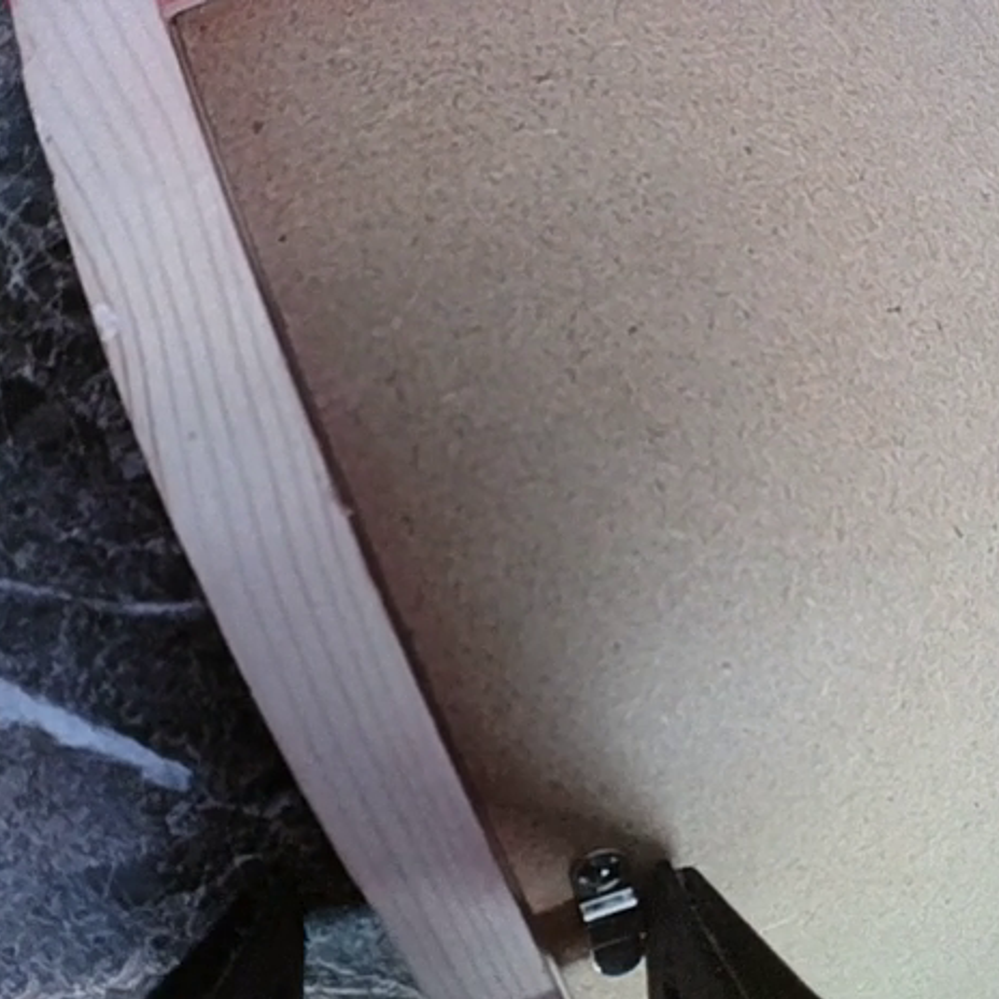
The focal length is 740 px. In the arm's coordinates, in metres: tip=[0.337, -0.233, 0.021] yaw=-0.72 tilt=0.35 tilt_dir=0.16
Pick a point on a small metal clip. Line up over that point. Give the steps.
Small metal clip: pixel (601, 888)
Spot straight below the gripper: (474, 910)
Error right in the picture ≈ 0.019 m
Error up in the picture ≈ 0.002 m
Picture right, in the arm's axes = (cos(yaw), sin(yaw)) = (cos(-0.72), sin(-0.72)) = (0.752, -0.659)
Picture up, in the arm's axes = (-sin(yaw), cos(yaw)) = (0.659, 0.752)
Move = error right × picture right + error up × picture up = 0.019 × (0.752, -0.659) + 0.002 × (0.659, 0.752) = (0.016, -0.011) m
New position = tip + move = (0.337, -0.233) + (0.016, -0.011) = (0.353, -0.244) m
Distance to move = √(0.016² + (-0.011)²) = 0.019 m
Already lined up (within 0.02 m)? 0.019 < 0.02, so yes
